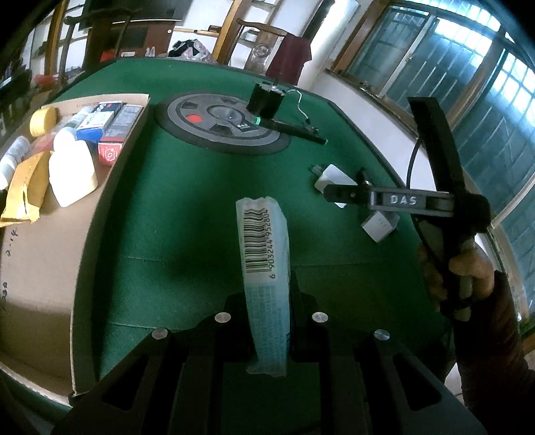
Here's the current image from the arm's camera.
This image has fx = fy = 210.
to bring the pale blue packet at (262, 241) to the black rod at (294, 129), closer to camera or farther from camera? farther
Toward the pale blue packet at (262, 241) in the image: is the grey weight plate at (221, 124) moved up or down? down
To reach the pale blue packet at (262, 241) in this image, which way should the black motor at (266, 99) go vertically? down
Up or down in the image: which way must the pale blue packet at (262, 241) move to reach the black rod at (294, 129)? up
depth check: moving the pale blue packet at (262, 241) to the black motor at (266, 99), does it go closer to the camera or farther from it? farther
Is the pale blue packet at (262, 241) thinner than 0.7 centimetres in width? Yes or no? no
